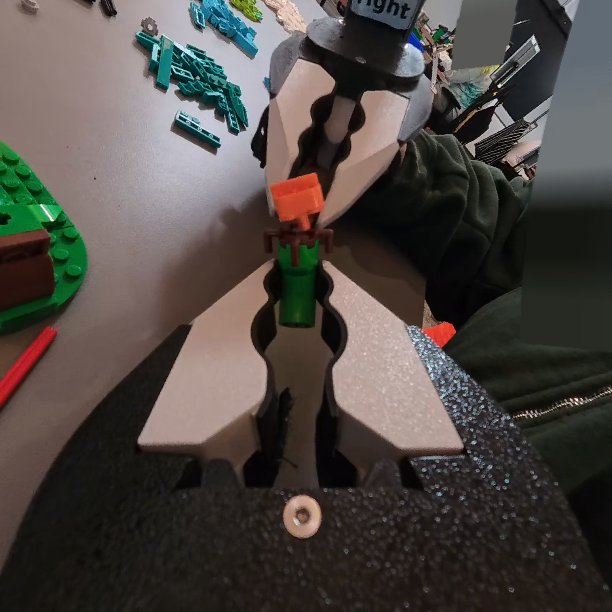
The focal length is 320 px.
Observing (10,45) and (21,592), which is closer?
(21,592)

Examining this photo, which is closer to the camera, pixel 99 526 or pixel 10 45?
pixel 99 526

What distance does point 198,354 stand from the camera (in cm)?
8.4

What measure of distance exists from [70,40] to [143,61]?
0.045 m

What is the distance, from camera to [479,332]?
0.863 feet

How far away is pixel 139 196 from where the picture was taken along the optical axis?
6.34 inches

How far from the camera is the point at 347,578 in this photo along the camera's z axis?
0.148ft

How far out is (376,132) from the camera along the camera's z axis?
15.5 cm

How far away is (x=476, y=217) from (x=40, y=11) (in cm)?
35.5

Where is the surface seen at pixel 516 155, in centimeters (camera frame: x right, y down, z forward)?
(252.1, -182.4, 383.2)

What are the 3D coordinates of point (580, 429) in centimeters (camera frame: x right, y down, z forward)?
(14.1, 6.3, 17.0)

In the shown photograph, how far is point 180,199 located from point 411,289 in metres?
0.230

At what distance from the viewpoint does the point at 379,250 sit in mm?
314

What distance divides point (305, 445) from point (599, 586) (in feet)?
0.396

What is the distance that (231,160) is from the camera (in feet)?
0.741

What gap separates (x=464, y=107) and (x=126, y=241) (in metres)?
3.424

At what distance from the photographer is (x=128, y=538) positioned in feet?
0.156

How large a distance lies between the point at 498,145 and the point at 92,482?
16.378 ft

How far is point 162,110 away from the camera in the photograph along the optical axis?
0.203 m

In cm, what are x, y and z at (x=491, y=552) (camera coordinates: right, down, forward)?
(2.7, 3.5, 4.8)
